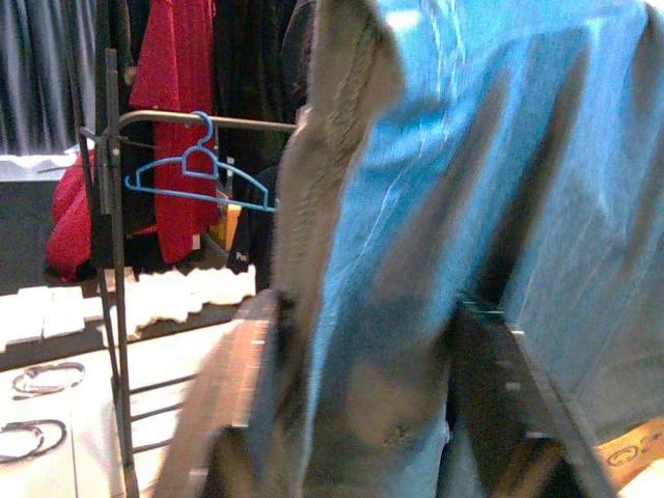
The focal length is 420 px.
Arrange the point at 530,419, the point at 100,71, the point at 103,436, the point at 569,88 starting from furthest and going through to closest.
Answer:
the point at 103,436 > the point at 100,71 > the point at 569,88 > the point at 530,419

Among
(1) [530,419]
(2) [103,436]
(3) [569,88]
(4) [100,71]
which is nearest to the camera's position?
(1) [530,419]

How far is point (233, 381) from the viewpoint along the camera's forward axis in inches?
2.81

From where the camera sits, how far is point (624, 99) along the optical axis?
11.0cm

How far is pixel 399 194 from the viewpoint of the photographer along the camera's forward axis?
82mm

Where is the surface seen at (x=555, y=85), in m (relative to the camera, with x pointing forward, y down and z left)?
(0.094, -0.036, -0.050)

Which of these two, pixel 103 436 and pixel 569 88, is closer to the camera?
pixel 569 88

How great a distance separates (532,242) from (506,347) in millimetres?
32

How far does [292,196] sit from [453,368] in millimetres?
53

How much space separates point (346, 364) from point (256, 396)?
28 mm

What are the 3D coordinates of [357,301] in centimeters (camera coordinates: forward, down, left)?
(9.0, 1.2, -0.5)

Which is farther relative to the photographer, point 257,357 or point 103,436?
point 103,436

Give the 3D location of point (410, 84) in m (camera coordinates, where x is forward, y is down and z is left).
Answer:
(0.067, -0.026, -0.012)

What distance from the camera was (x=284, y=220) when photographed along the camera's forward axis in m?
0.09

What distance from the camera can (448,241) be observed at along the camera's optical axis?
0.09 m

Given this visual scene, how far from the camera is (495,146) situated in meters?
0.09

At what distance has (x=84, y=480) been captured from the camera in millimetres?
934

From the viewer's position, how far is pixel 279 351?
3.56 inches

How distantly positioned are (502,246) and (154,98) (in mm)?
905

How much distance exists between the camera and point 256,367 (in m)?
0.07

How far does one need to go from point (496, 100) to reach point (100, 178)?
0.80 metres

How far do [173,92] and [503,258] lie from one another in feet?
2.96

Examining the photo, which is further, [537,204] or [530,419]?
[537,204]
